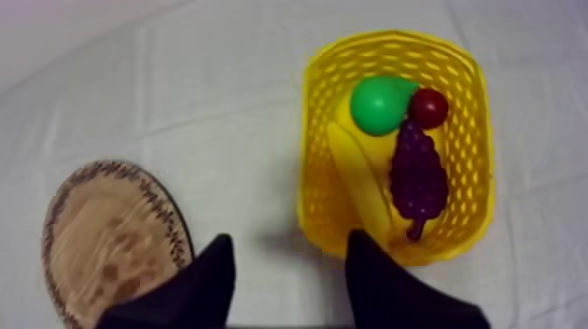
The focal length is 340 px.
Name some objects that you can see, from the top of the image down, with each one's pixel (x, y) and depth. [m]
green toy fruit: [379, 105]; 0.346 m
red toy fruit: [428, 108]; 0.346 m
purple toy grapes: [419, 189]; 0.336 m
yellow plastic basket: [327, 213]; 0.330 m
brown oval plate: [113, 234]; 0.424 m

